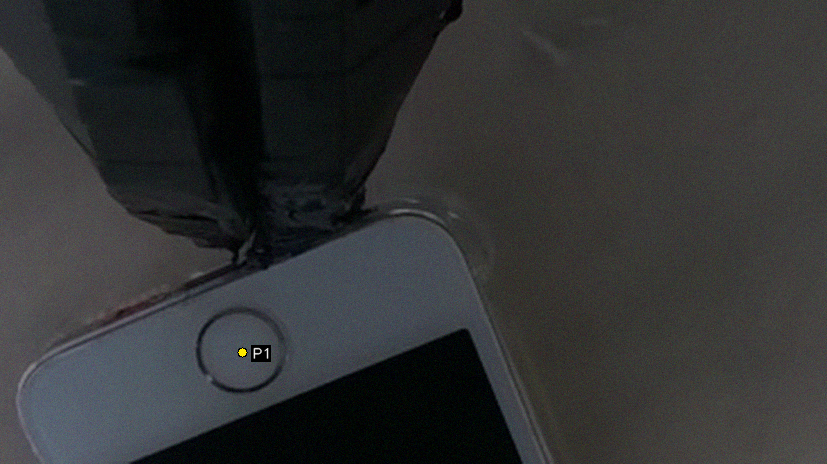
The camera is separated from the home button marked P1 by 10.3 cm.
